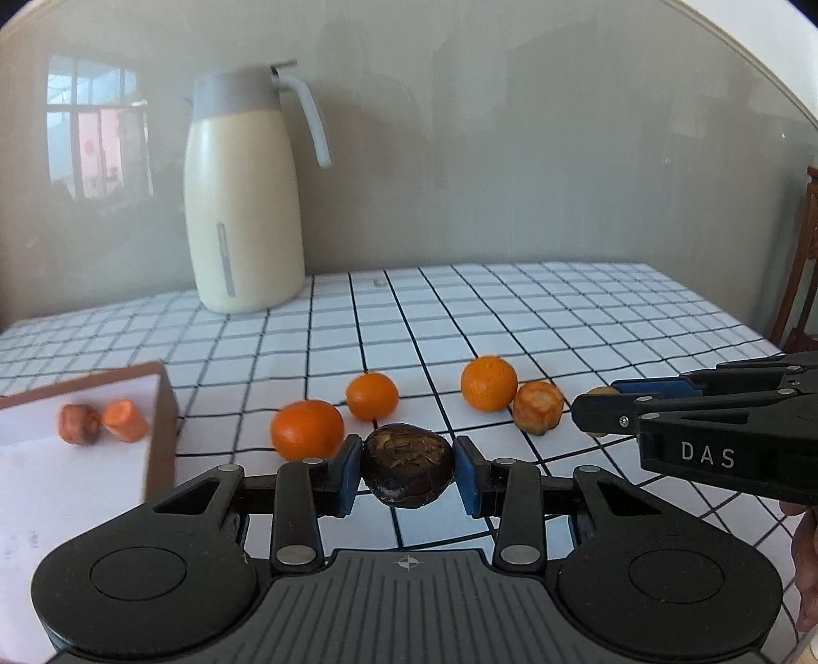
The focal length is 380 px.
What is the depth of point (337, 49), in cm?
36.6
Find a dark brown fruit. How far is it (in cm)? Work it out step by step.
Location: (407, 464)
Edges: (395, 507), (418, 427)
Span in the image = √((418 - 395)² + (507 - 427)²) = 83 px
True span ≈ 3.0 cm
Depth = focal length · true span / span in the image = 380 · 3.0 / 83 = 13.7 cm
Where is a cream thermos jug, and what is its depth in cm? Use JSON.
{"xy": [243, 213], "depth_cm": 34.1}
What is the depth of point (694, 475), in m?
0.09
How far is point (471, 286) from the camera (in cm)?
46.3
